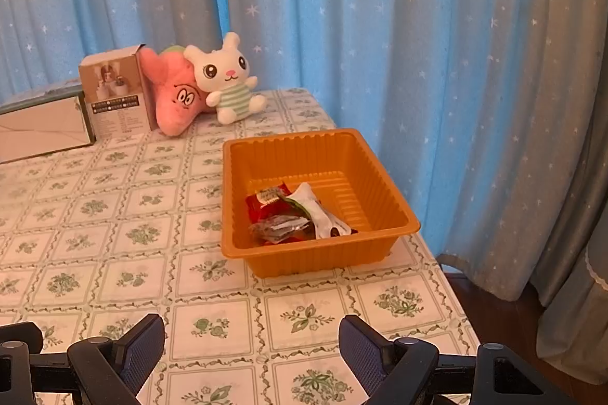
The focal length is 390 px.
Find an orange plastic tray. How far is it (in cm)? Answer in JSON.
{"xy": [335, 160], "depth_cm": 60.5}
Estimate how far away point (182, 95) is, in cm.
78.4
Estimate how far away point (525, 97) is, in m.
0.87
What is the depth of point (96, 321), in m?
0.42
